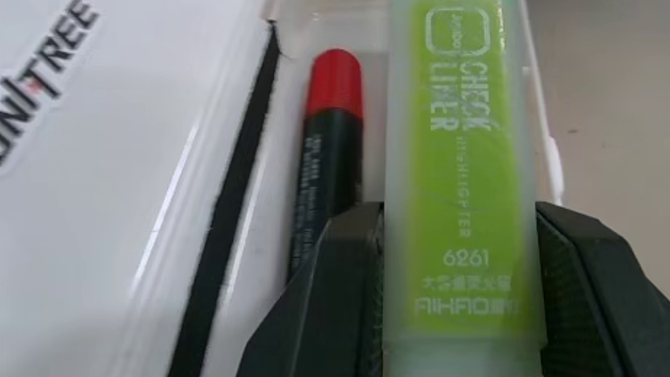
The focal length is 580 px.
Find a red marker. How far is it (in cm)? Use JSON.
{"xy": [328, 147], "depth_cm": 15.4}
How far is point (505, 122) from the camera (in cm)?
9.3
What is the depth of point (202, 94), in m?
0.17
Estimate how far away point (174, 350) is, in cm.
12.3
